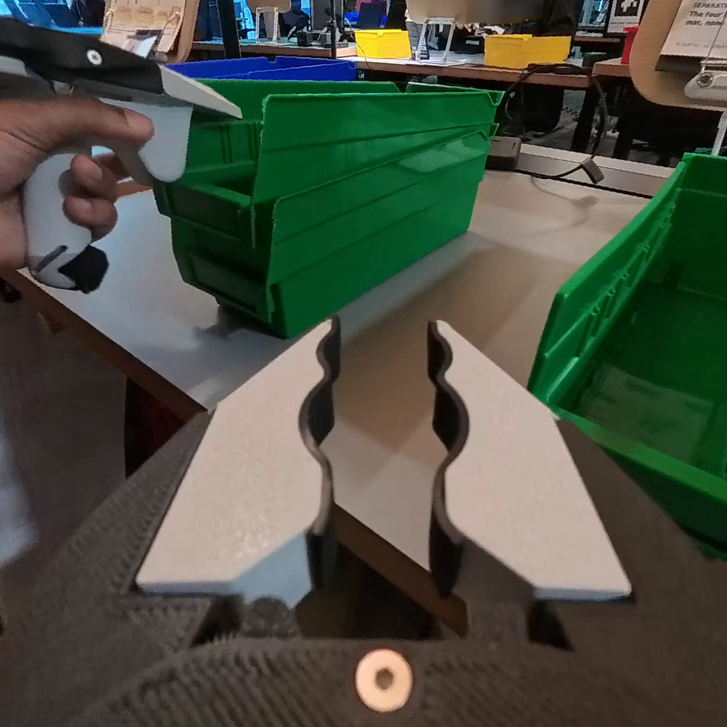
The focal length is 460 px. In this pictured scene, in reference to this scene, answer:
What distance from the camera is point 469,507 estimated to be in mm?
73

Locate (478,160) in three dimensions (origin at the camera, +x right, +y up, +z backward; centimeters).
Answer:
(11.0, 19.0, -42.3)

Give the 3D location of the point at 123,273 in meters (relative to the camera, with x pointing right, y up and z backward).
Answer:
(-0.209, 0.080, -0.418)

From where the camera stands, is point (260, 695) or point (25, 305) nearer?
point (260, 695)

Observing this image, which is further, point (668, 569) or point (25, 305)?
point (25, 305)

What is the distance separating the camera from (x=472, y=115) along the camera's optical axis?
376 mm

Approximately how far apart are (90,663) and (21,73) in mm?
265

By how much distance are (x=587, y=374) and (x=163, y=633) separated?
0.259 meters

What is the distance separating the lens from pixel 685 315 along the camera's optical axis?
34.3cm

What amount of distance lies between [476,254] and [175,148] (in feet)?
0.895

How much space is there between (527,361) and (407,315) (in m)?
0.098

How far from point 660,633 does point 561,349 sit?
0.146 meters

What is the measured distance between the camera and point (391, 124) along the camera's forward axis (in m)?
0.301

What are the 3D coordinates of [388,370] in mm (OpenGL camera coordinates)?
(18, -4, -300)

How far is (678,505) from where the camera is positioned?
0.168 m

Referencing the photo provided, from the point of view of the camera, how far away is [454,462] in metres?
0.082

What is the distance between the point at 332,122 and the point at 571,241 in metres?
0.306

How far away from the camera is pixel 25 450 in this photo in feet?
2.111

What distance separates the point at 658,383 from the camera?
28.1cm

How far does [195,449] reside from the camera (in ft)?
0.285
